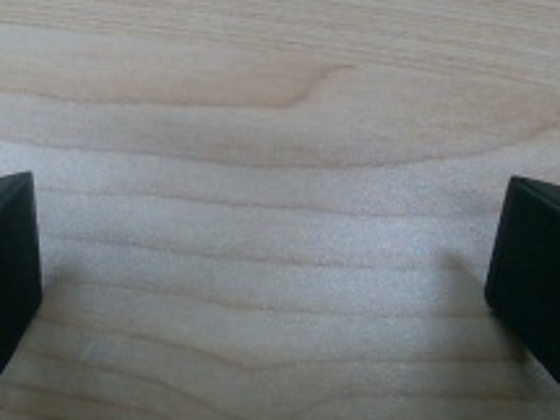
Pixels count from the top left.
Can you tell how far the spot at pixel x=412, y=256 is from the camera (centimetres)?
11 centimetres
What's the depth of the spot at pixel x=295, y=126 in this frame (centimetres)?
12 centimetres
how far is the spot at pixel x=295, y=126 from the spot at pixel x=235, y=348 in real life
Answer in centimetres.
5 centimetres
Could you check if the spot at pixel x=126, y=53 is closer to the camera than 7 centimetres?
no
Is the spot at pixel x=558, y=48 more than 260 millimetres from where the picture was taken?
no
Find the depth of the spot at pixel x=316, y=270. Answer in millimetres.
110 millimetres
